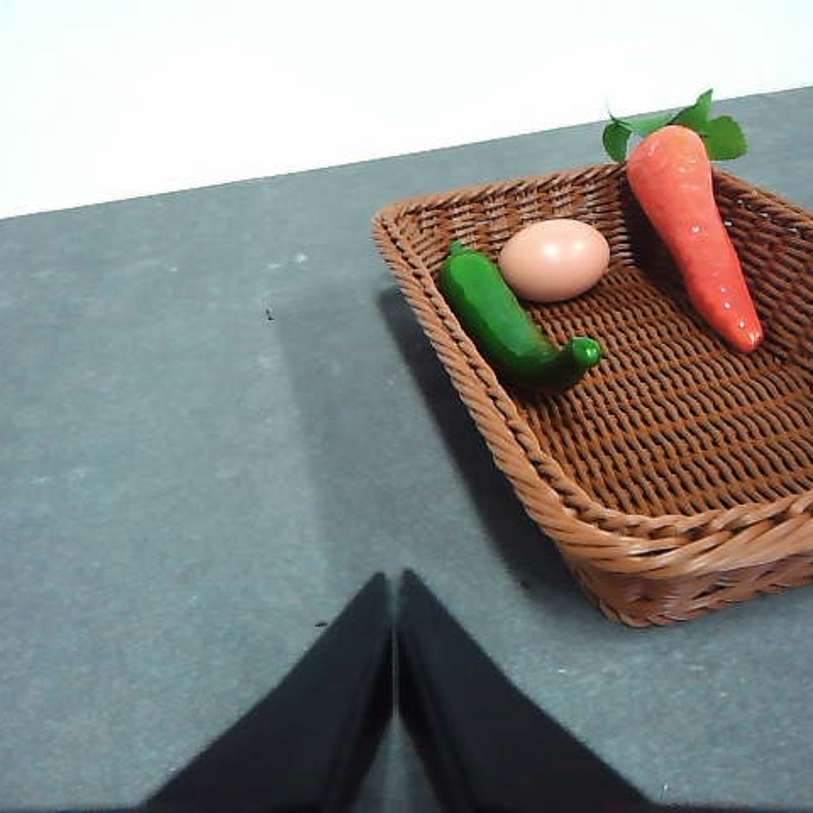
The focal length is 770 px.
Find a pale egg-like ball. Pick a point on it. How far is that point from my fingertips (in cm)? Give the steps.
Where the fingertips would meet: at (401, 592), depth ≈ 12.3 cm
Pale egg-like ball: at (556, 261), depth ≈ 40.7 cm
Ahead = object depth − fingertip depth = 40.7 − 12.3 = 28.4 cm
Right of the fingertips ≈ 8.4 cm
Down from the fingertips ≈ -10.7 cm
Distance = √(ahead² + right² + down²) = √(28.4² + 8.4² + (-10.7)²) = 31.5 cm
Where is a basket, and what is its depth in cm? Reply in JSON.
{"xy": [686, 558], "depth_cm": 19.9}
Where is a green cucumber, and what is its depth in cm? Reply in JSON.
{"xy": [510, 322], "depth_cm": 36.2}
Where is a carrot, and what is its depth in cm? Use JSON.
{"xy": [702, 229], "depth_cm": 39.0}
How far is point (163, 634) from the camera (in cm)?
28.0
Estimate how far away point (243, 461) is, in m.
0.361
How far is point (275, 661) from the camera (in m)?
0.265
